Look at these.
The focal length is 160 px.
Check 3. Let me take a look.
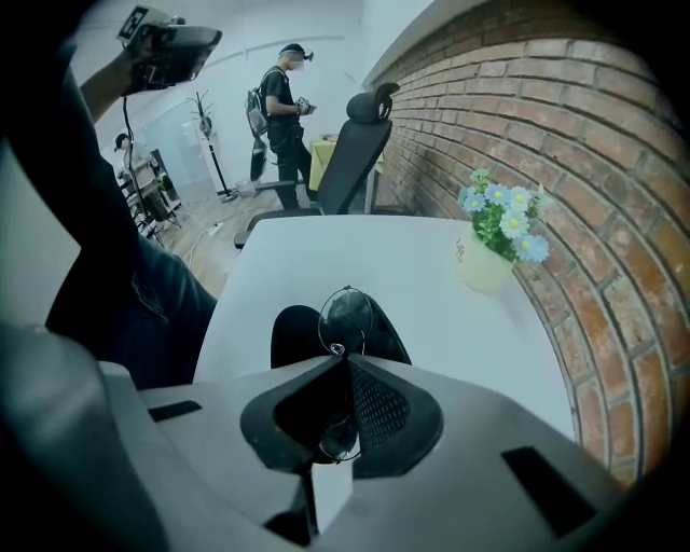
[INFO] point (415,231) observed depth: 352 millimeters
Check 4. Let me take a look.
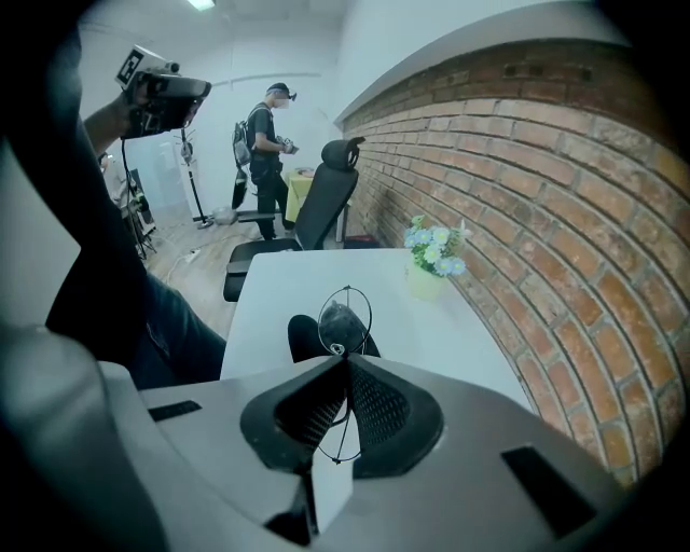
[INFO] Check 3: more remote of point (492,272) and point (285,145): point (285,145)
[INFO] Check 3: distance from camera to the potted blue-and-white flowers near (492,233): 178 millimeters
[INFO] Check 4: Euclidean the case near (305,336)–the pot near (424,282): 298 millimeters
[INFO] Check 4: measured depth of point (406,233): 433 millimeters
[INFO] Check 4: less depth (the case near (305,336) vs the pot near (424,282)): the case
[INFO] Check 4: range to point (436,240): 323 millimeters
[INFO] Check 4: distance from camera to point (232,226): 2041 millimeters
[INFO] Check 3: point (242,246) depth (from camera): 481 millimeters
